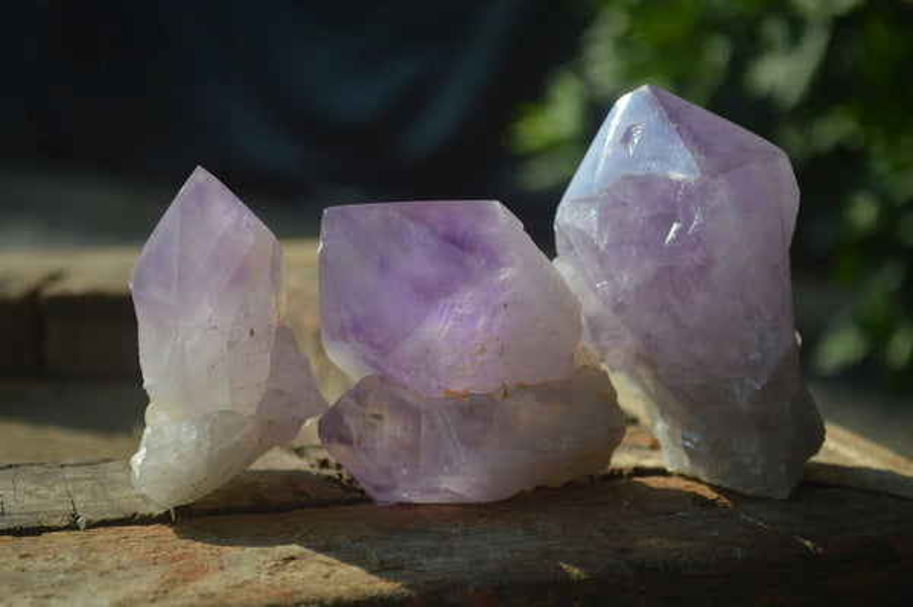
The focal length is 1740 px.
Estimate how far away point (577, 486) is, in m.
0.355
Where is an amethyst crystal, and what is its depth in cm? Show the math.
Position in the image: (693, 288)
Endpoints: (635, 93), (757, 492)
Apparent span = sqrt((757 - 635)^2 + (492 - 93)^2) = 417 px
Actual span: about 8.2 cm
Depth = focal length * actual span / apparent span = 1740 * 8.2 / 417 = 34.2 cm
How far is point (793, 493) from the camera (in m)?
0.349
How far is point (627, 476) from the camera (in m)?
0.365
